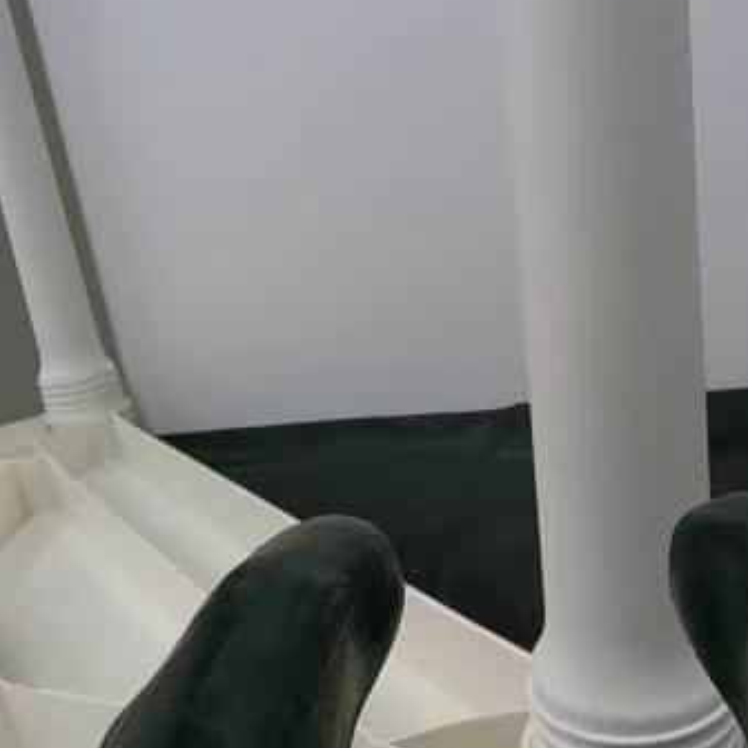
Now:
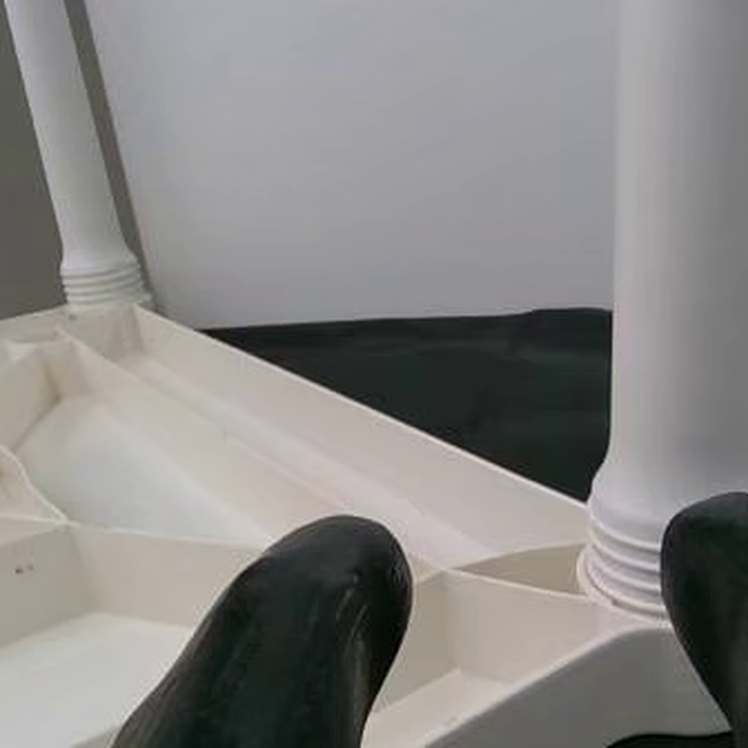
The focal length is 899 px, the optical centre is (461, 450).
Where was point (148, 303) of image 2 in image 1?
[126, 411]
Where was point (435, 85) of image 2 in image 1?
[407, 187]
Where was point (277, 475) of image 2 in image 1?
hidden
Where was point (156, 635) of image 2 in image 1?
out of view
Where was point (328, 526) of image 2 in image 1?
on the gripper
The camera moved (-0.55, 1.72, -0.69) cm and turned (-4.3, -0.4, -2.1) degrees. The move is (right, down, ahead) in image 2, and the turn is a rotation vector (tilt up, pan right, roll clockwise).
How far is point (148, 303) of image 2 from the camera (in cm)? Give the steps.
Same point in image 1: (126, 411)
Lens distortion: small
With the camera's turn undone = (126, 411) rotated by (4.3, 0.4, 2.1) degrees = (134, 331)
Parallax in y = 331 − 303 = 28 px
Pixels from centre = 331 − 450 = -119 px
Depth = (focal length × move down − pixels from centre × move ahead) / parallax = (899 × 1.72 − (-119) × (-0.69)) / 28 = (1546.28 − 82.11) / 28 = 1464.17 / 28 = 52.3 cm
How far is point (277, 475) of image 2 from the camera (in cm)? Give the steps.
Same point in image 1: hidden, so can't triangulate
Depth ≈ 29.4 cm
